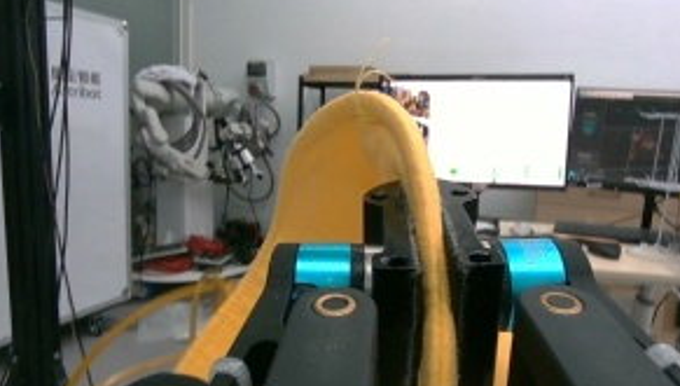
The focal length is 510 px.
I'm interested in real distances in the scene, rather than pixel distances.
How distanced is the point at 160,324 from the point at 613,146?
2099 mm

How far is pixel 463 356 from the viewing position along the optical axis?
0.081 m

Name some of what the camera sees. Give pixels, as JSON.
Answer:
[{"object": "brim", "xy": [365, 155]}]

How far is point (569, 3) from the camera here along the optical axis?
272.7 cm

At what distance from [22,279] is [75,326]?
45.86 inches

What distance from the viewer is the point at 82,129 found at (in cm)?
220.5

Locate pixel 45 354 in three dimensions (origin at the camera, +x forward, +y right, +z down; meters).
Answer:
(1.331, -0.759, 0.418)

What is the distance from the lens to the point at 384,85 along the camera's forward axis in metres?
1.734

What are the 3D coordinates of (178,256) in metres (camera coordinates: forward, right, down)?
(2.904, -0.906, 0.358)

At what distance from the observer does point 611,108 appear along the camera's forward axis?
1.594 m

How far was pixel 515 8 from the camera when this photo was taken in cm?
283.5

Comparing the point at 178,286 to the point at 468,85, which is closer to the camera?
the point at 468,85

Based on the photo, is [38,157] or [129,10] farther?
[129,10]

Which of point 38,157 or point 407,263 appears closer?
point 407,263

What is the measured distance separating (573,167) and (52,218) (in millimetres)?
1540

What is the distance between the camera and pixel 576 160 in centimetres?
164.2

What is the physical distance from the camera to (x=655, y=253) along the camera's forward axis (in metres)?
1.390

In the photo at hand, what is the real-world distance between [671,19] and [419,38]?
133.4cm
